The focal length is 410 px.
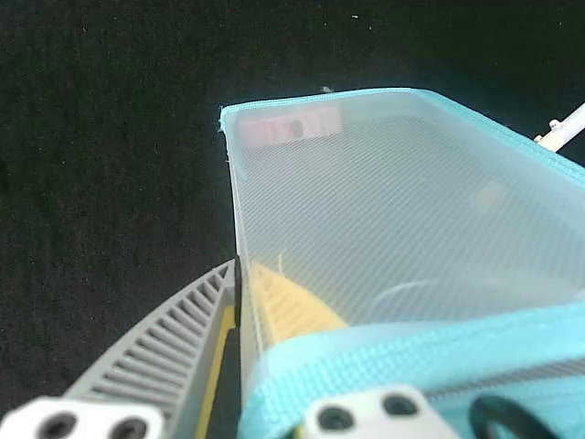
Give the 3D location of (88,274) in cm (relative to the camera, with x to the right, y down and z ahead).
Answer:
(-11.9, 3.7, 25.4)

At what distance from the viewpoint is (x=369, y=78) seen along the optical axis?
9.60 inches

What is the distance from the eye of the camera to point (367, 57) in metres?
0.242

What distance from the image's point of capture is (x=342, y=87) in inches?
9.63

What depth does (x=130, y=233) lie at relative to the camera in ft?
0.828

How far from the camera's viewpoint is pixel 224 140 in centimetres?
24.6

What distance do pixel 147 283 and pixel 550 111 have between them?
0.872ft

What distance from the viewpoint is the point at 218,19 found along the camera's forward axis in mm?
235

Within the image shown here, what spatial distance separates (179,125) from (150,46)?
1.81 inches

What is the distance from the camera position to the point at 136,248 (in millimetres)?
254

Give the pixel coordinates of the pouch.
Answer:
(385, 220)

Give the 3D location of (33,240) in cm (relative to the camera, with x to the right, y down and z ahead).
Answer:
(-14.9, 1.6, 25.0)

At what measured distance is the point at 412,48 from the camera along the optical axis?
9.55 inches

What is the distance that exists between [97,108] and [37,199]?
0.213ft

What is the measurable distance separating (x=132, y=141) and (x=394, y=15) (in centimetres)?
16.8
